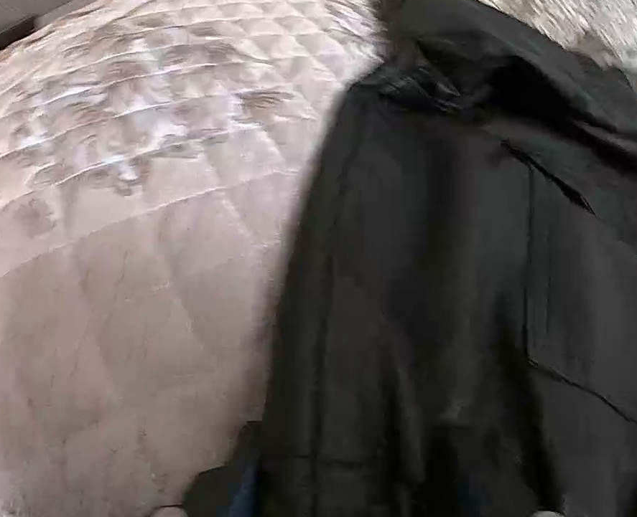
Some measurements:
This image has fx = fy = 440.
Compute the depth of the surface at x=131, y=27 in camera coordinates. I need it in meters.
0.209 meters.
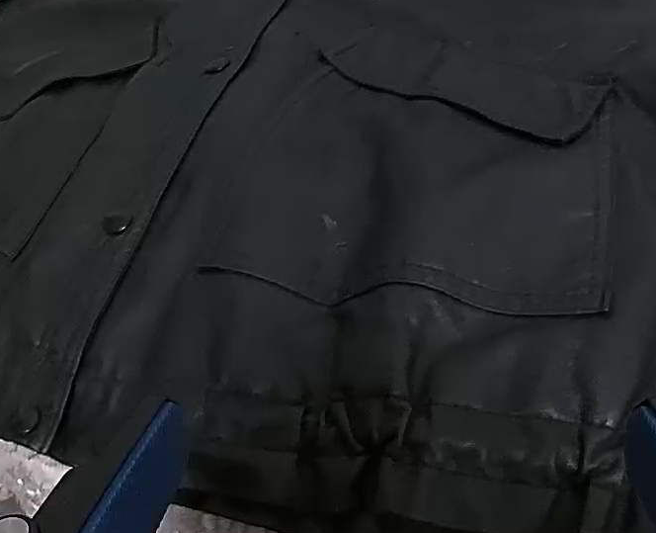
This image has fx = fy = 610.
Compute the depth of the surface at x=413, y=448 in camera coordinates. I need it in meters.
0.182 meters.
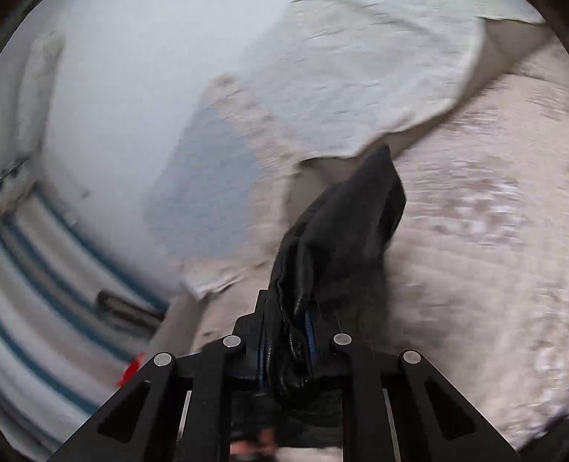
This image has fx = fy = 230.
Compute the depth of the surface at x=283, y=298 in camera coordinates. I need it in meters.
0.104 meters.
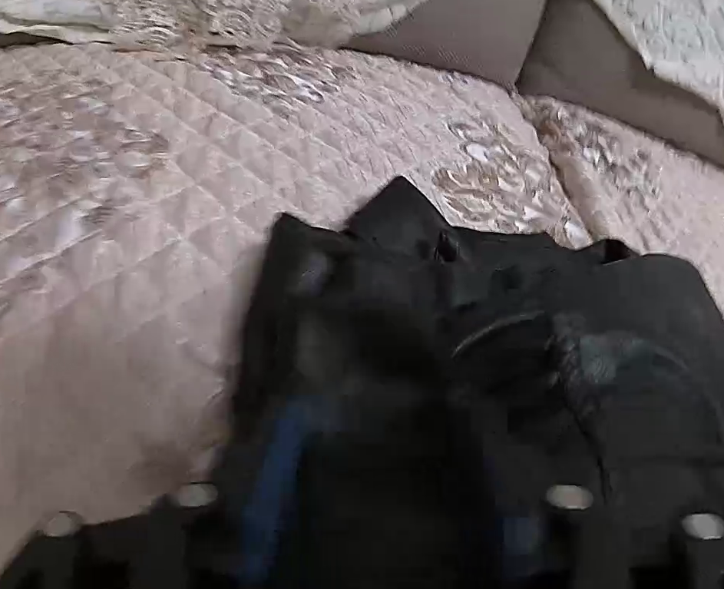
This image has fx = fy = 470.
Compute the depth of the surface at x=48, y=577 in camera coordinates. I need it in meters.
0.054 meters.
